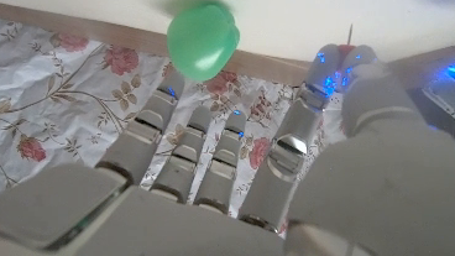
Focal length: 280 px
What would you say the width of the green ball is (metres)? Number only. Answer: 0.072
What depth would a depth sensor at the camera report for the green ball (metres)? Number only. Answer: 0.273
